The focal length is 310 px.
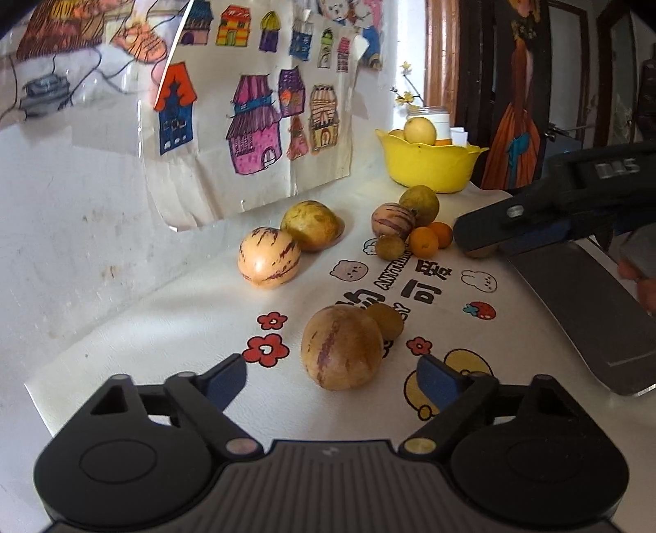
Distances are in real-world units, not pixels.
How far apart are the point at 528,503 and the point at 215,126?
0.317 meters

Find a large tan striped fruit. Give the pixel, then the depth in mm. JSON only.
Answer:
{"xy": [340, 349], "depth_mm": 155}

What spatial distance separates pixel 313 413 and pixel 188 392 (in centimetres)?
9.4

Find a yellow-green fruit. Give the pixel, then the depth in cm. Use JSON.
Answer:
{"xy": [312, 224], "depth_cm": 28.5}

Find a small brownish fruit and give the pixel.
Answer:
[385,322]

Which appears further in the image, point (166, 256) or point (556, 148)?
point (556, 148)

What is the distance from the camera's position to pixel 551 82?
36.36 inches

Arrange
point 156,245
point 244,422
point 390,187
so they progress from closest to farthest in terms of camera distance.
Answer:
point 244,422
point 156,245
point 390,187

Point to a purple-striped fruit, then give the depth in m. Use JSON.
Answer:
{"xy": [392, 220], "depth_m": 0.305}

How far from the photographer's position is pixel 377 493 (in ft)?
0.146

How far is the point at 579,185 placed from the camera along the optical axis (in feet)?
0.302

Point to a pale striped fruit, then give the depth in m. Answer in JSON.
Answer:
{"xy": [269, 258], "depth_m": 0.231}

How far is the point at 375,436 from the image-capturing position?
5.74 inches

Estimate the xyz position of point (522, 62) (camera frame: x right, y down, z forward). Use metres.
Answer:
(0.715, -0.831, 0.725)

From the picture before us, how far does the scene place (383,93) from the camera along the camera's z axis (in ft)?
1.710

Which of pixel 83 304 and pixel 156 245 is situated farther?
pixel 156 245

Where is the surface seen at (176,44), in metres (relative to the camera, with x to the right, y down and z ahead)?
(-0.125, -0.195, 0.164)

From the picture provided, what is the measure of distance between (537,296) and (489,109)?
778 millimetres

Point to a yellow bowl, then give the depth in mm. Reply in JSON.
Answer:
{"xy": [431, 168], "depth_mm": 470}

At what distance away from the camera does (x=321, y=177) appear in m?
0.426

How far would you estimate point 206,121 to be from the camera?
234mm

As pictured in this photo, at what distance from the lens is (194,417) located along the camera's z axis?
0.213ft

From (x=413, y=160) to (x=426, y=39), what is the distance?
0.330 metres
